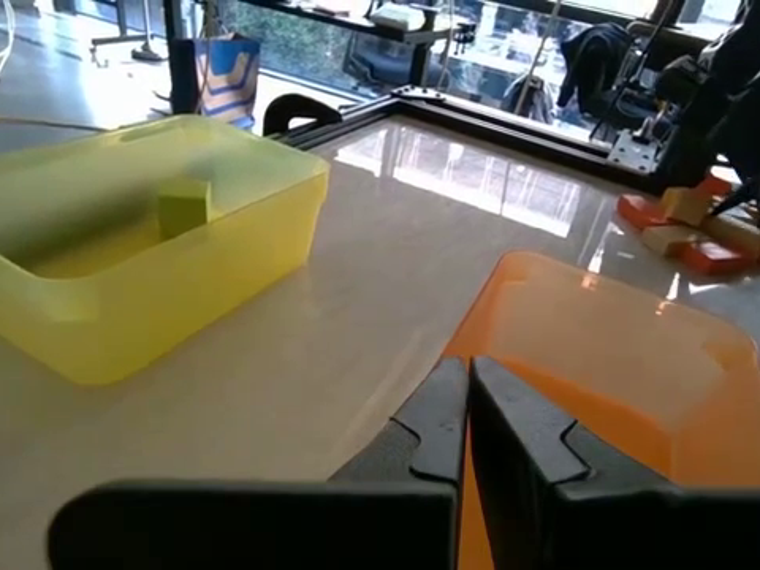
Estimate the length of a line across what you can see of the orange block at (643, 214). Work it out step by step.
Actual span ≈ 4.7 cm
Edges: (622, 197), (658, 226)
Span in the image = √((658 − 622)² + (226 − 197)²) = 46 px
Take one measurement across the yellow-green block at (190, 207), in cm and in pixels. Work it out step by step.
Actual span ≈ 2.7 cm
Edges: (159, 209), (210, 206)
Span in the image = √((210 − 159)² + (209 − 206)²) = 51 px
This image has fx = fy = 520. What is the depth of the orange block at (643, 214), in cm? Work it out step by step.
Distance from the camera = focal length × actual span ÷ span in the image = 520 × 4.7 ÷ 46 = 53.1 cm
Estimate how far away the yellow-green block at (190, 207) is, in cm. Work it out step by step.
Distance from the camera = focal length × actual span ÷ span in the image = 520 × 2.7 ÷ 51 = 27.5 cm
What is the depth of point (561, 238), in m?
0.454
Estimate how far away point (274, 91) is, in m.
3.198
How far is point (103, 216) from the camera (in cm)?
32.3
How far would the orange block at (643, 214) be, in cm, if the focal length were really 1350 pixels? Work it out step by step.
Distance from the camera = focal length × actual span ÷ span in the image = 1350 × 4.7 ÷ 46 = 137.9 cm
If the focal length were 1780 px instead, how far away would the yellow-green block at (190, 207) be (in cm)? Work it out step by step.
Distance from the camera = focal length × actual span ÷ span in the image = 1780 × 2.7 ÷ 51 = 94.2 cm
